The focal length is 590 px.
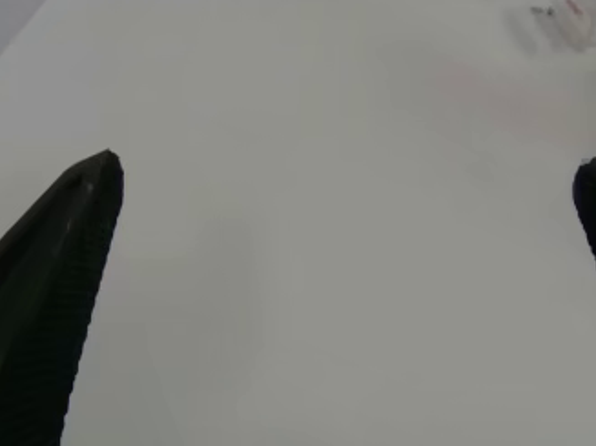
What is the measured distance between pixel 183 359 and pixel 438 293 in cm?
12.7

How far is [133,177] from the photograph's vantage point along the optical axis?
35.9cm

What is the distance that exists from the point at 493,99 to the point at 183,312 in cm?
26.3

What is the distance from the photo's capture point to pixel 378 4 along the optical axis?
1.696 feet

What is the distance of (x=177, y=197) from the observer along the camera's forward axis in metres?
0.35

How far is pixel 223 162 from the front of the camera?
36.7cm

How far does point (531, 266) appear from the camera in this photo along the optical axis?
30.5 centimetres

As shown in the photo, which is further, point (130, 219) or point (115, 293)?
point (130, 219)

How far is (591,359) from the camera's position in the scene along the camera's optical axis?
267mm

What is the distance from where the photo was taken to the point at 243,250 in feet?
1.03

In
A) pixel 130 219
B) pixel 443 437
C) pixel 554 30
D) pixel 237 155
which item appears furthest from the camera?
pixel 554 30

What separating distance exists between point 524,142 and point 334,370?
206mm

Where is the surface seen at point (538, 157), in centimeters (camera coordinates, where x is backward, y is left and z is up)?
(-36.6, -15.0, 4.1)

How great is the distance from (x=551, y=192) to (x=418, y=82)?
13.4 cm

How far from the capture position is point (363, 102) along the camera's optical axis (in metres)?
0.41

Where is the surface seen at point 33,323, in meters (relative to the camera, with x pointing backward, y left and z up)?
(-0.077, 0.034, -0.013)

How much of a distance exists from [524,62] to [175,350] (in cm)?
33.7

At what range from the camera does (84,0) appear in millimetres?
535

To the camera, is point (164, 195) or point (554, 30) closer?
point (164, 195)

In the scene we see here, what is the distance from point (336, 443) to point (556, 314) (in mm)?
124

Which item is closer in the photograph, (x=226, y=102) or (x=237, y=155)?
(x=237, y=155)

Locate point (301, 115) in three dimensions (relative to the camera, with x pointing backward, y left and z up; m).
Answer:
(-0.401, -0.003, 0.074)

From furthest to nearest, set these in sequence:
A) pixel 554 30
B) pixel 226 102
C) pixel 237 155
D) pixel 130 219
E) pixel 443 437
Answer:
pixel 554 30 → pixel 226 102 → pixel 237 155 → pixel 130 219 → pixel 443 437
